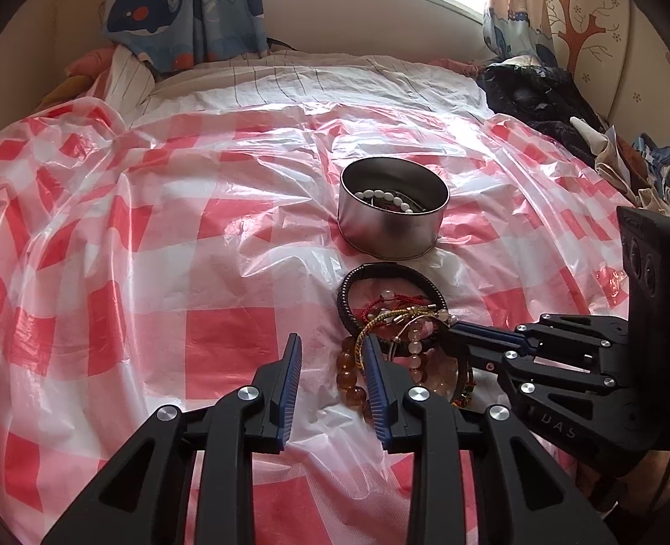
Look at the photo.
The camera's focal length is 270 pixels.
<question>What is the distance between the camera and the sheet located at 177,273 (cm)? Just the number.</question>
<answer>16.1</answer>
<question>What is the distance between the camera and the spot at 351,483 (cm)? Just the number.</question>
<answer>10.0</answer>
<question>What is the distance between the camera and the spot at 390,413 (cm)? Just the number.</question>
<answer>7.4</answer>
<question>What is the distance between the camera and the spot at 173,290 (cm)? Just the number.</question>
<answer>15.5</answer>
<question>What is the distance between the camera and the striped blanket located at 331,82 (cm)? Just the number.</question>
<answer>58.4</answer>
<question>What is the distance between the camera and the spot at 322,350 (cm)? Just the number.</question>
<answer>15.6</answer>
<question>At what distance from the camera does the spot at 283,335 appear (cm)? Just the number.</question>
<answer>15.8</answer>
